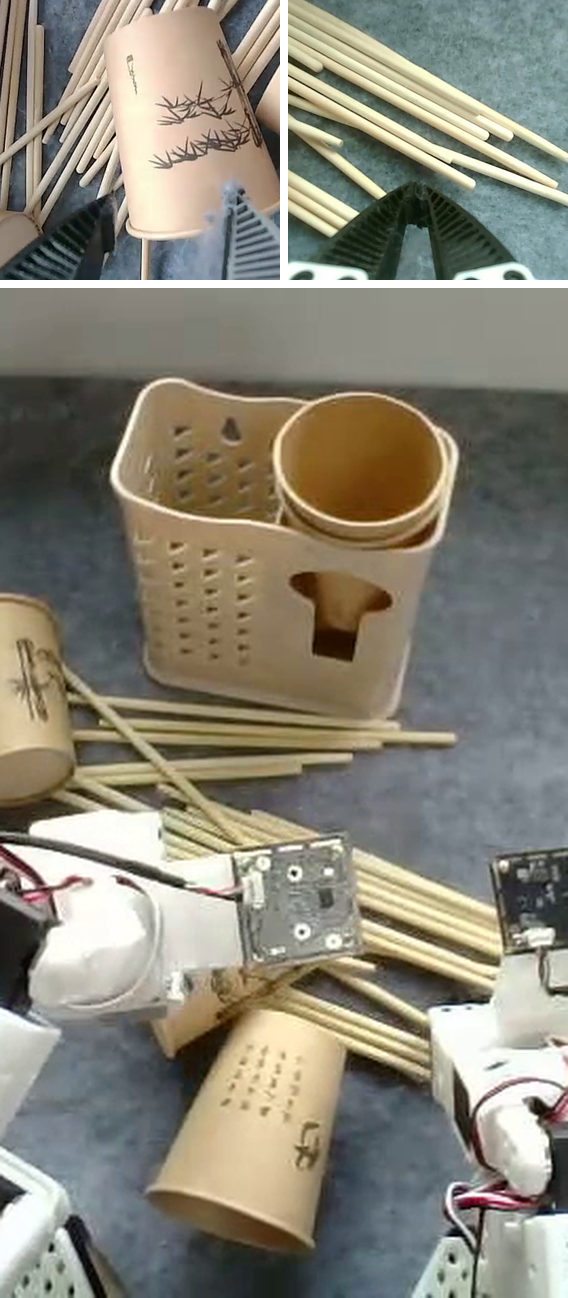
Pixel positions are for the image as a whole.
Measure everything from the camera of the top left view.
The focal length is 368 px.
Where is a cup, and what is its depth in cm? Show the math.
Pixel: (191, 112)
Edges: (149, 15), (207, 213)
Apparent size = √((207 - 149)² + (213 - 15)²) = 206 px
Actual size ≈ 8.1 cm
Depth = focal length · actual size / apparent size = 368 · 8.1 / 206 = 14.5 cm
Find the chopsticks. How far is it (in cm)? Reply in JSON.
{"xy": [33, 73], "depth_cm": 23.9}
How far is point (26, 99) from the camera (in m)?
0.25
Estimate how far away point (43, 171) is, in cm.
25.3
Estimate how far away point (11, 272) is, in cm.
9.1
